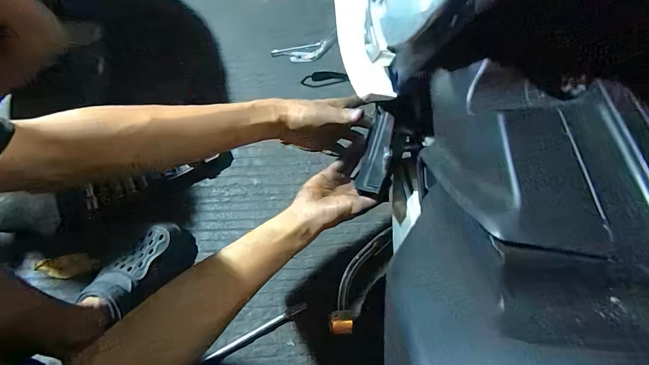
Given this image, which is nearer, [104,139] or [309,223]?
[104,139]

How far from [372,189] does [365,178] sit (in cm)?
1.1

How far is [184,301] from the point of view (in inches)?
13.12

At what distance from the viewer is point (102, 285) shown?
19.76 inches

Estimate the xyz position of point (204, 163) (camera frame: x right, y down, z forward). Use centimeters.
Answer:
(-24.8, -4.0, 65.2)

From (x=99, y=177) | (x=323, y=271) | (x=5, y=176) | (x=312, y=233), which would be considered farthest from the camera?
(x=323, y=271)

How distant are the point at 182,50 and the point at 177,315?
0.749m

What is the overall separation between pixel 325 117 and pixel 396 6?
0.648ft

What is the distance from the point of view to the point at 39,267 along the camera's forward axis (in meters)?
0.586

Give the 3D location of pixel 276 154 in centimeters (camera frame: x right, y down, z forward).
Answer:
(-10.6, -6.1, 69.1)

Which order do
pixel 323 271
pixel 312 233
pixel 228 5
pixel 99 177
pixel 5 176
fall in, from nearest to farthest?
pixel 5 176, pixel 99 177, pixel 312 233, pixel 323 271, pixel 228 5

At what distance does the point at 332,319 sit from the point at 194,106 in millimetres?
377

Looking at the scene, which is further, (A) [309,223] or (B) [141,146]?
(A) [309,223]

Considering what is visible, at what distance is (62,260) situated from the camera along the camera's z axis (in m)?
0.600

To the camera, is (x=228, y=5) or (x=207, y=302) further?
(x=228, y=5)

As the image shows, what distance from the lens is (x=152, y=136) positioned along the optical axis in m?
0.343

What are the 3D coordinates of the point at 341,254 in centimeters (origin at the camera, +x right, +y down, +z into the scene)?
(3.1, 13.6, 59.9)

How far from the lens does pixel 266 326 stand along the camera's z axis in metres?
0.544

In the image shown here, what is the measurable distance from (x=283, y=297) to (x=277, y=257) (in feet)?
0.724

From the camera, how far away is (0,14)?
54.6cm

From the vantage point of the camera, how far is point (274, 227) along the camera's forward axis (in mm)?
397

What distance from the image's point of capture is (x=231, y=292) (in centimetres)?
34.8

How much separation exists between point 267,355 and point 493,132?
21.13 inches
